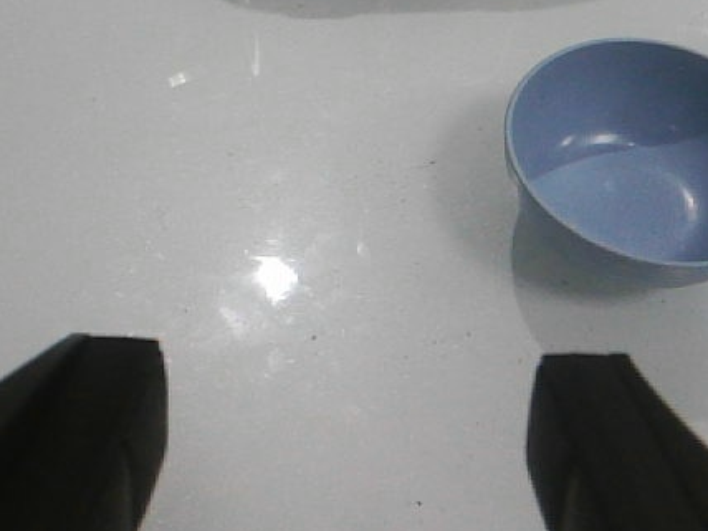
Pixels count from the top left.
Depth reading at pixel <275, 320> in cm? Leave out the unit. 38
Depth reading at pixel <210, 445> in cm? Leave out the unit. 35
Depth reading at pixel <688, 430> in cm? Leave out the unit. 9
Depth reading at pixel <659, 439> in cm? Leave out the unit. 9
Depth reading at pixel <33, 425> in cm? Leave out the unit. 9
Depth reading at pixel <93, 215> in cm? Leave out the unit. 41
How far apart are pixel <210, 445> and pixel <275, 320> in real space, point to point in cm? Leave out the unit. 6
